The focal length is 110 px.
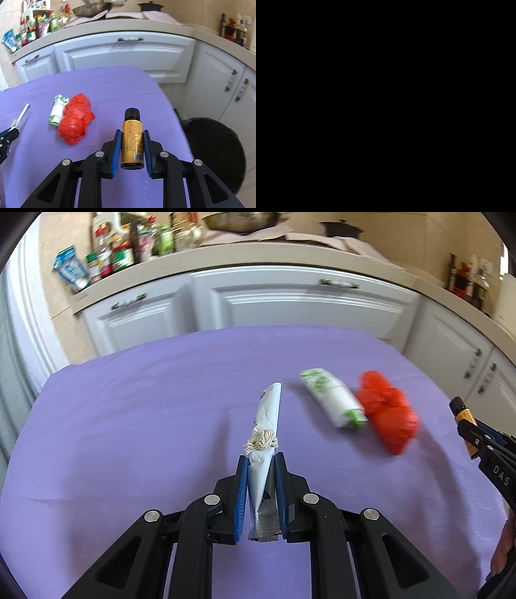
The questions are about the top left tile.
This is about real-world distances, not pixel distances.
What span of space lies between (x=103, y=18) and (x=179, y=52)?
0.46m

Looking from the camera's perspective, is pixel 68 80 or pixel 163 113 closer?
pixel 163 113

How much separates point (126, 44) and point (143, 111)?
0.41 metres

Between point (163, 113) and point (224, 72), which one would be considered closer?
point (163, 113)

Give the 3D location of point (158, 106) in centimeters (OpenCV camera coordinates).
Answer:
(6.0, 0.4, 21.1)

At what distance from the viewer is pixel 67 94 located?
0.25 meters

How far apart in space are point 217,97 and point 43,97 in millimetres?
723

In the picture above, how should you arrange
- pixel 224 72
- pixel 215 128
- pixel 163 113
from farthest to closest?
1. pixel 224 72
2. pixel 215 128
3. pixel 163 113

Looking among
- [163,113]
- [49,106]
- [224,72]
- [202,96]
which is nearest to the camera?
[163,113]

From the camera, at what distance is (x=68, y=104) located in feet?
0.55

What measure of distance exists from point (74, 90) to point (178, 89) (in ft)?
2.35

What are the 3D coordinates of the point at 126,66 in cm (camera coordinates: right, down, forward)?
(-0.6, -12.7, 36.2)

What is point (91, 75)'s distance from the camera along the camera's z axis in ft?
1.04

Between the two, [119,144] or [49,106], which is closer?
[119,144]

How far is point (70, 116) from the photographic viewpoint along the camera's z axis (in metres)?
0.14

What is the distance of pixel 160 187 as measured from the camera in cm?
10.3

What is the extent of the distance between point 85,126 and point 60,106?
2.94 inches

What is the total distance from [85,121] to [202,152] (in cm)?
37.8

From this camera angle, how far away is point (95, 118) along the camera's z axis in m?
0.19

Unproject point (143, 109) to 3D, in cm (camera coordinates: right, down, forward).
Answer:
(2.9, 0.9, 20.6)

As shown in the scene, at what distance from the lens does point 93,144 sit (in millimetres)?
153

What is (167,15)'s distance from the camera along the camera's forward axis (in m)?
0.58

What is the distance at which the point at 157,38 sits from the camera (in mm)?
468
